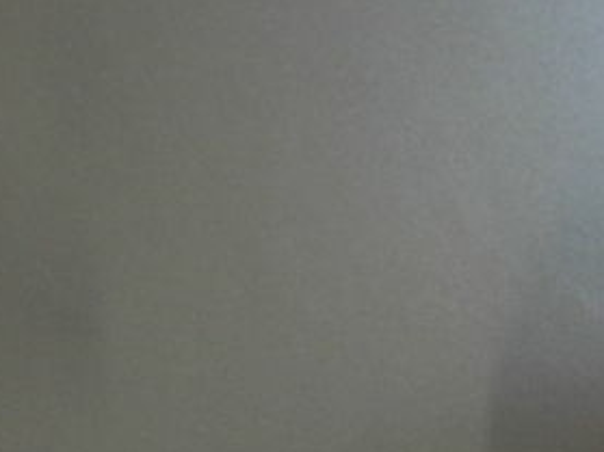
> Please estimate how far the spot at pixel <176, 9> lies from the spot at pixel <440, 245>. (Unit: millimeters)
around 93 mm
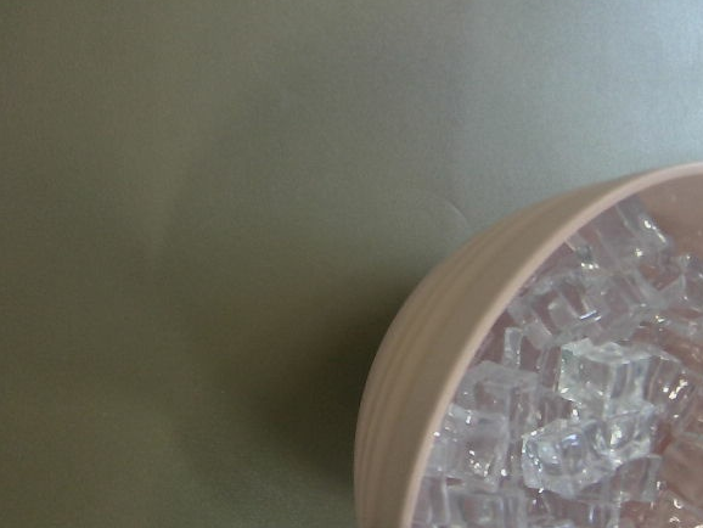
> Please estimate how far the spot at pixel <113, 331> lies from the spot at pixel <399, 319>. (Unit: millimeters)
around 96 mm
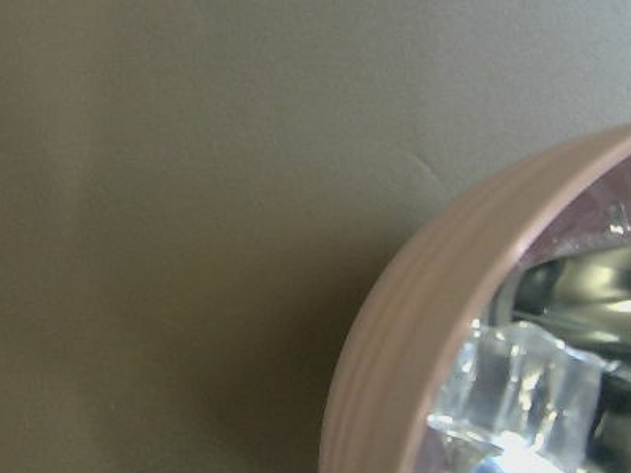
> Please estimate how far the spot at pixel <394, 345> lies from the spot at pixel <614, 268>. (Unit: millimeters)
around 82 mm
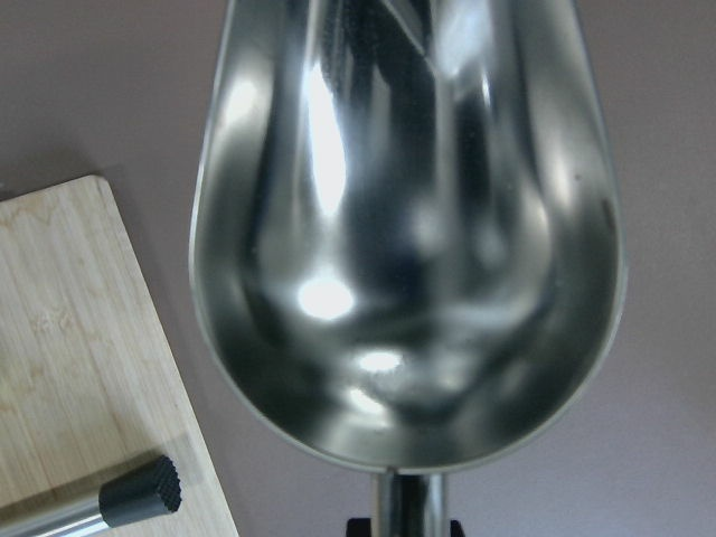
> Please estimate how far the spot at pixel <553, 354> lies from the spot at pixel <25, 217>. (Unit: millimeters)
around 280 mm
